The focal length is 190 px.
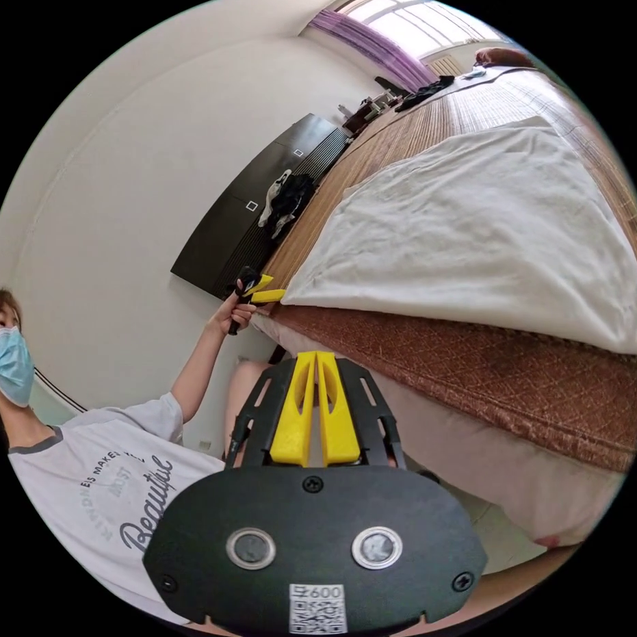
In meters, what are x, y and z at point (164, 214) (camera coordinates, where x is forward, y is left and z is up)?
(1.228, 1.340, 0.945)

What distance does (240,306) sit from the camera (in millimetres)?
531

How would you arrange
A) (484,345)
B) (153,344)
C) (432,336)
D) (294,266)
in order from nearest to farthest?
1. (484,345)
2. (432,336)
3. (294,266)
4. (153,344)

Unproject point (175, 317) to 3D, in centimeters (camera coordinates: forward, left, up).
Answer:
(139.6, 123.8, 2.7)

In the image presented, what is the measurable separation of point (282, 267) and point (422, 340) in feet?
2.449

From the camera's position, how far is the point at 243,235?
145.4cm

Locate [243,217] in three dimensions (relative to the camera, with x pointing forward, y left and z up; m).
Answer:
(1.448, 0.626, 0.869)

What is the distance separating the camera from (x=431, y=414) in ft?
0.485

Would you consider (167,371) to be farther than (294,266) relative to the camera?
Yes

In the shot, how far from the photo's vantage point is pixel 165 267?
1.308m

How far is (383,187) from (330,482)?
568 mm

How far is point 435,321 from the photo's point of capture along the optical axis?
0.180 metres

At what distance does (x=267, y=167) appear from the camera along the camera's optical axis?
149.6 cm

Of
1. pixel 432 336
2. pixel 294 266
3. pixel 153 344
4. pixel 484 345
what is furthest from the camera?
pixel 153 344

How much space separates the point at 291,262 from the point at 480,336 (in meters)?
0.722

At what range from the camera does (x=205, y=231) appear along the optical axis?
1.361m

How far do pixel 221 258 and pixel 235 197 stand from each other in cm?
58.7

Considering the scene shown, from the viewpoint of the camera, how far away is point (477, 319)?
0.453 feet

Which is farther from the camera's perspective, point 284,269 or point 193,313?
point 193,313

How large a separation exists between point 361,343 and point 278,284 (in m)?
0.568

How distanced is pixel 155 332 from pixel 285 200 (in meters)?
1.508

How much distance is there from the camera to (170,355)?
1.398 meters

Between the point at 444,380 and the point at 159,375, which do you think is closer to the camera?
the point at 444,380
